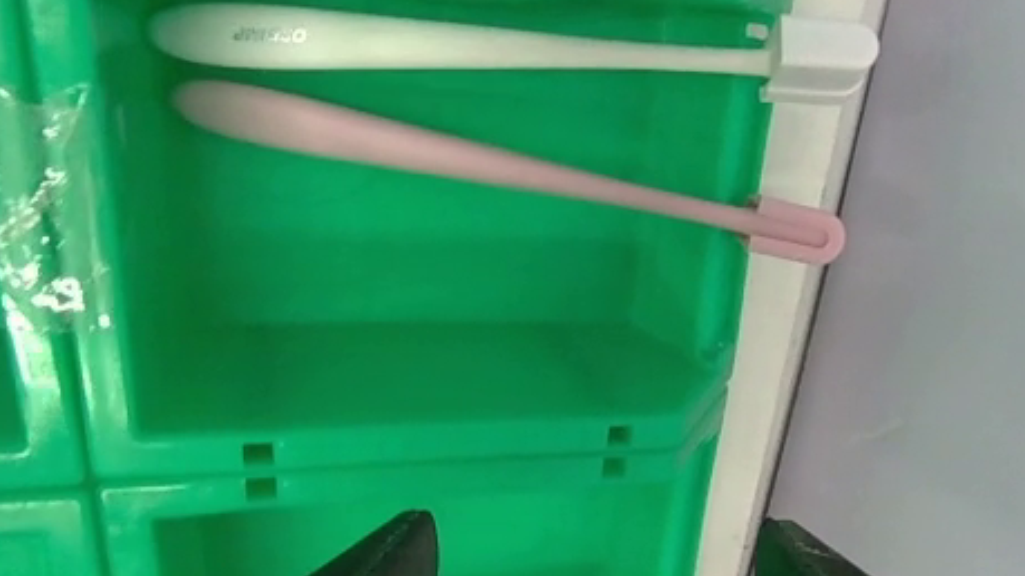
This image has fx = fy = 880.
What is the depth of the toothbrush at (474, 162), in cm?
23.5
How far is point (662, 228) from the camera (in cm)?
27.6
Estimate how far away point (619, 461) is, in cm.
23.5
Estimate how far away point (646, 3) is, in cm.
20.8
